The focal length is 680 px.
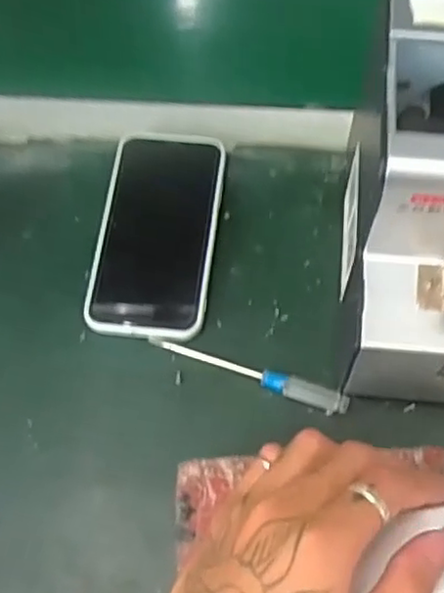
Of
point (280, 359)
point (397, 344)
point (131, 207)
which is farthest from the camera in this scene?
point (131, 207)

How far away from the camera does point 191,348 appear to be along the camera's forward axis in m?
0.415

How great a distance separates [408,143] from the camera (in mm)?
307

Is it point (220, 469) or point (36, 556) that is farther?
point (36, 556)

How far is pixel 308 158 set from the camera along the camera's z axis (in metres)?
0.477

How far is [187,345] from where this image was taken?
41.6cm

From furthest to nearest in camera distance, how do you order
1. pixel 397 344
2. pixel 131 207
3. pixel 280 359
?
1. pixel 131 207
2. pixel 280 359
3. pixel 397 344

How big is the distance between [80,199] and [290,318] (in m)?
0.165

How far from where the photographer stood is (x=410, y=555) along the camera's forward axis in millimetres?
281

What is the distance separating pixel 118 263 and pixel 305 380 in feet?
0.467

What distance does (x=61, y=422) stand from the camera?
0.453m

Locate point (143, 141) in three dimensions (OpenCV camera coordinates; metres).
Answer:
(-0.054, -0.106, 0.478)

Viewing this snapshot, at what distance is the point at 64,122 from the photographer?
499 mm

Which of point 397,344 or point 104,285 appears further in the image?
point 104,285

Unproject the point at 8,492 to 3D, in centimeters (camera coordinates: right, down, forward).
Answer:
(-13.5, 12.5, 43.4)

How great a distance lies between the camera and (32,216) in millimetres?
466

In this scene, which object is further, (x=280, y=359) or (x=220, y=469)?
(x=280, y=359)

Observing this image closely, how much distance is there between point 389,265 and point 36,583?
29.5cm

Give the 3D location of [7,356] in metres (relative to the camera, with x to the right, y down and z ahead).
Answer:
(-0.137, 0.039, 0.440)

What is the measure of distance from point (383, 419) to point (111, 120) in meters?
0.284

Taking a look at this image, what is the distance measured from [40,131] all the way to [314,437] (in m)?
0.308

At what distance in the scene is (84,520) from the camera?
45.1 centimetres
